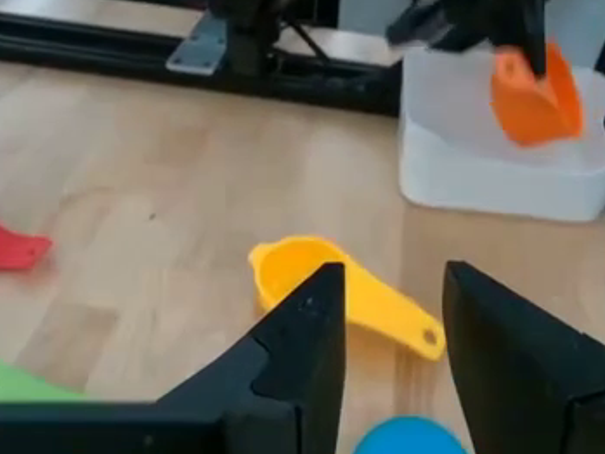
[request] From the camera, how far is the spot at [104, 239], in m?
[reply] It's 0.437 meters away.
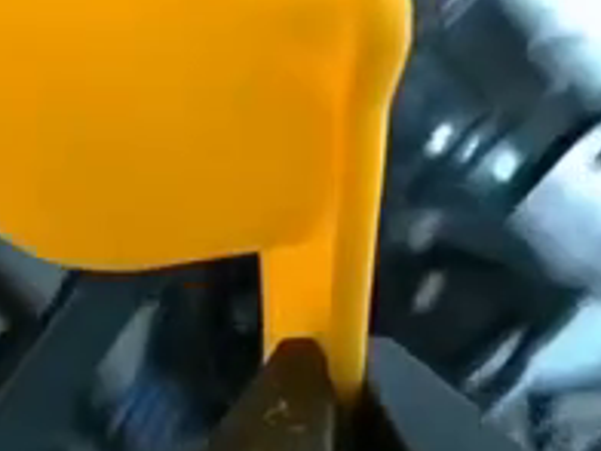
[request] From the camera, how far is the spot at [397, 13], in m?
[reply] It's 0.089 meters away.
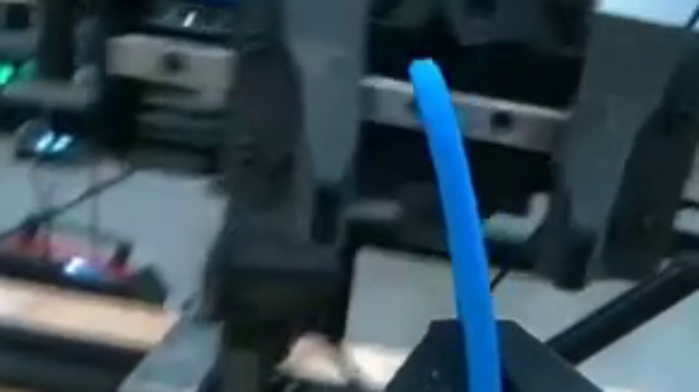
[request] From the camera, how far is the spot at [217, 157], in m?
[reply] It's 0.211 meters away.
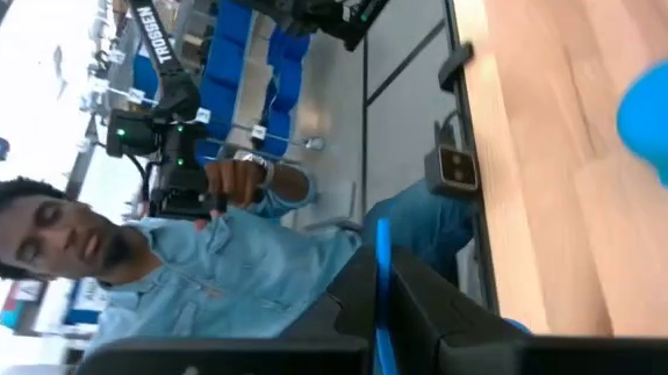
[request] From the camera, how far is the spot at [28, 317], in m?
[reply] It's 2.130 meters away.
